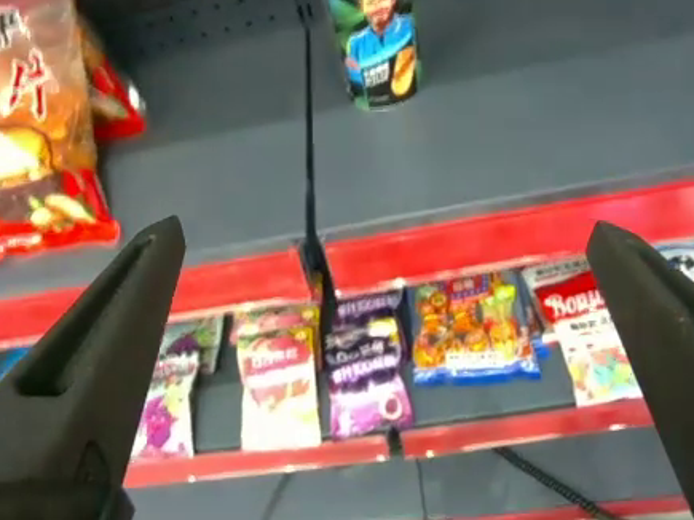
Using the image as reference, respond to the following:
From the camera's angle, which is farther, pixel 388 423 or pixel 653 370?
pixel 388 423

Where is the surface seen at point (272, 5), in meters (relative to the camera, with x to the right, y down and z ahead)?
(-0.076, -0.258, 0.530)

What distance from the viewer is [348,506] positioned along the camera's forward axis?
100.7 cm

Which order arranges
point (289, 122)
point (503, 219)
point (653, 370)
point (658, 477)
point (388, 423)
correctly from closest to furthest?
point (653, 370)
point (503, 219)
point (289, 122)
point (388, 423)
point (658, 477)

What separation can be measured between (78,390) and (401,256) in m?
0.286

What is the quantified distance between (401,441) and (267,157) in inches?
17.16

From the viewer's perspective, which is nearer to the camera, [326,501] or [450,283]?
[450,283]

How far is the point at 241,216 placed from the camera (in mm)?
386

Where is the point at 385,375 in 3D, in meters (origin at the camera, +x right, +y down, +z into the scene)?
(0.052, 0.158, 0.711)

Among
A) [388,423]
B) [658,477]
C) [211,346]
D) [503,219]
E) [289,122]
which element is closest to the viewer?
[503,219]

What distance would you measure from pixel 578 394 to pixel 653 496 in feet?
1.565

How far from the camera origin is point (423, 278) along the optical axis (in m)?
0.361

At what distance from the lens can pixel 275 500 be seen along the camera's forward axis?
103.6cm

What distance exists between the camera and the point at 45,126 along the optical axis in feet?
1.356

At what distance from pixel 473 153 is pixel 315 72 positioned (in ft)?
0.622

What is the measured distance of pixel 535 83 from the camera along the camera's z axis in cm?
40.8

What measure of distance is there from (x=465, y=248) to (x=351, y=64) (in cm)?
16.9

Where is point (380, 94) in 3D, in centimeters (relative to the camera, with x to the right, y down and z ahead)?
(2.7, -13.2, 41.8)

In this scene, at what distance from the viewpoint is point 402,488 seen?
100.7 cm

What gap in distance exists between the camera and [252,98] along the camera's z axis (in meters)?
0.481

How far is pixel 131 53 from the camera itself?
572 mm

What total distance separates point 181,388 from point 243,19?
1.642 ft

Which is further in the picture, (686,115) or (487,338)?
(487,338)
